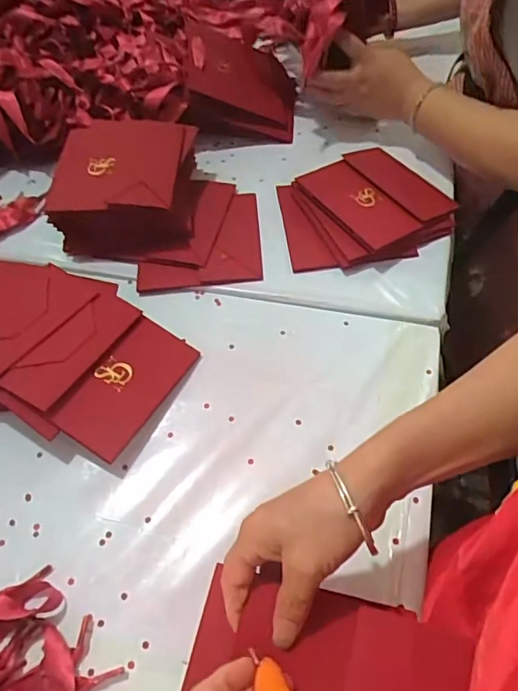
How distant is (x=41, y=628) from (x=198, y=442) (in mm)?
184

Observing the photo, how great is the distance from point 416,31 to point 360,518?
80.2 cm

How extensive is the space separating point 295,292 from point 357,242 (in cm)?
8.5

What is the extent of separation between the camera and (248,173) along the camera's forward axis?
0.675 m

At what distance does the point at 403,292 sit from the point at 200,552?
32.7cm

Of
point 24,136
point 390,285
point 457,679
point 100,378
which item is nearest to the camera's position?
point 457,679

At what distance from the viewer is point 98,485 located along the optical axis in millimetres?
464

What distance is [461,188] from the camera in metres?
0.676

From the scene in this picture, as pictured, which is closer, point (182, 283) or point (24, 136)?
point (182, 283)

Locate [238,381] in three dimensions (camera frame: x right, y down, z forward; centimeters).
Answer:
(-2.0, 3.5, 51.4)

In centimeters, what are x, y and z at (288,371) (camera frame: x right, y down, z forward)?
(2.9, 2.6, 51.9)

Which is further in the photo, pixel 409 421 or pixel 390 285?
pixel 390 285

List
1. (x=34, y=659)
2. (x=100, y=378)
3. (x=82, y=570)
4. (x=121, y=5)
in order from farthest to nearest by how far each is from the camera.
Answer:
1. (x=121, y=5)
2. (x=100, y=378)
3. (x=82, y=570)
4. (x=34, y=659)

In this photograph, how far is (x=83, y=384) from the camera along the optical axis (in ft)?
1.574

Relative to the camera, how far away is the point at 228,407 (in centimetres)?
49.8

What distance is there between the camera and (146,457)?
1.567 feet

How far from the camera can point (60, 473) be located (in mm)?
474

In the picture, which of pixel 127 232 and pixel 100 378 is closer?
pixel 100 378

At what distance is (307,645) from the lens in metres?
0.318

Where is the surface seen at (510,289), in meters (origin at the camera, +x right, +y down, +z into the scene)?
(0.324, -0.072, 0.679)

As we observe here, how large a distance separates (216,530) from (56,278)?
29.6cm

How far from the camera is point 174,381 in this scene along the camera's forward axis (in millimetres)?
508

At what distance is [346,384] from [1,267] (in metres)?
0.364
